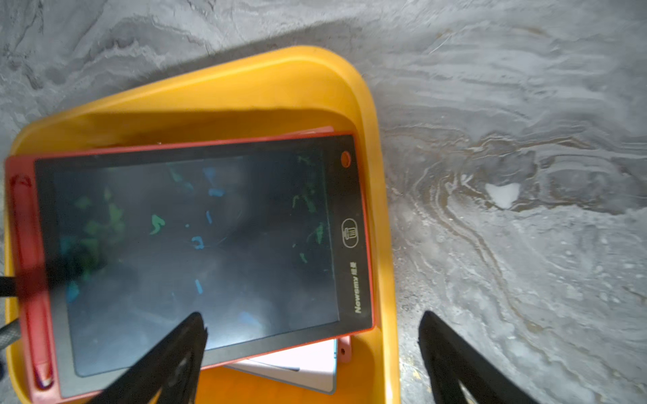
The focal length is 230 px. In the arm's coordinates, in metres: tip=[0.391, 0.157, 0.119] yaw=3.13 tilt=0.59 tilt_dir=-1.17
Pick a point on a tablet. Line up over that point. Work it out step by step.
Tablet: pixel (223, 229)
Going straight down, the gripper lands at: (333, 297)
Error right in the image ~ -0.058 m
Error up in the image ~ 0.035 m
Image right, in the arm's axes = (cos(yaw), sin(yaw)) = (cos(3.13), sin(3.13)) = (-1.000, 0.012)
Image up, in the arm's axes = (-sin(yaw), cos(yaw)) = (-0.012, -1.000)
Move = error right * image right + error up * image up = -0.058 * (-1.000, 0.012) + 0.035 * (-0.012, -1.000) = (0.058, -0.036) m
New position = tip + move = (0.391, 0.157) + (0.058, -0.036) = (0.449, 0.121) m
Distance to move = sqrt(0.058**2 + (-0.036)**2) = 0.068 m
Lined up already (within 0.02 m)? 0.068 >= 0.02, so no
